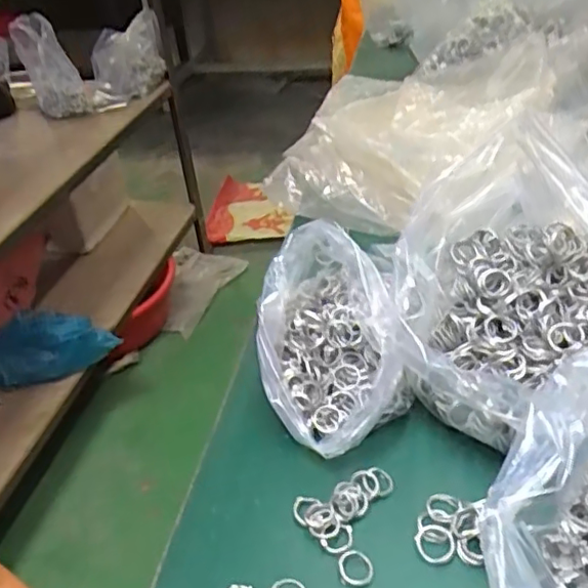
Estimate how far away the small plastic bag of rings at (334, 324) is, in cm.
46.9
